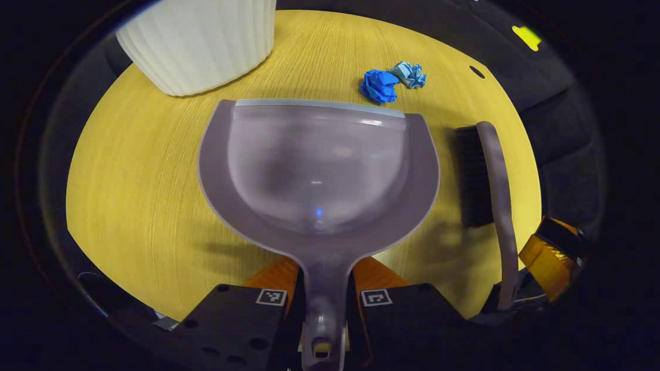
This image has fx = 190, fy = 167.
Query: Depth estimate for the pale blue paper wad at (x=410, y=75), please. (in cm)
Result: Its depth is about 19.3 cm.
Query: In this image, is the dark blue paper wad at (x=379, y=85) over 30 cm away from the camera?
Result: no
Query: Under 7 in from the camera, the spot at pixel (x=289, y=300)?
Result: yes
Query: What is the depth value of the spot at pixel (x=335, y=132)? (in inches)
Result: 6.4 in or so.
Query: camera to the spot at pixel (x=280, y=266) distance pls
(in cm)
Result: About 10.8 cm.
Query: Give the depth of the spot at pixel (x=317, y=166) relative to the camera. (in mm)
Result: The spot at pixel (x=317, y=166) sits about 161 mm away.
